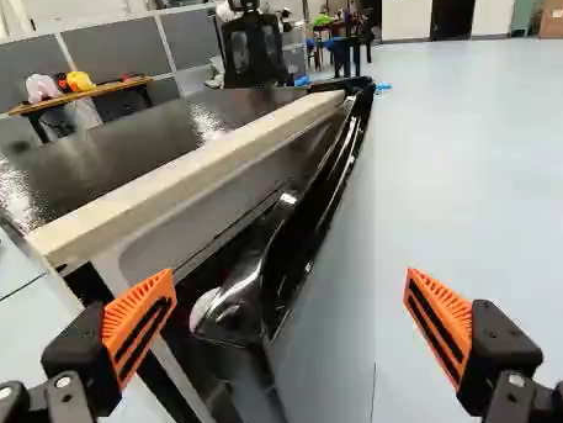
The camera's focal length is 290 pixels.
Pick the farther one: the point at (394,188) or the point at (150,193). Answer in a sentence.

It's the point at (394,188).

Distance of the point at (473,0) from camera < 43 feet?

yes

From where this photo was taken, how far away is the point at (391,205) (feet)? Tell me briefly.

Depth: 5.2 feet.

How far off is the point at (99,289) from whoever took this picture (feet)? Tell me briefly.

Maybe 0.7 feet.

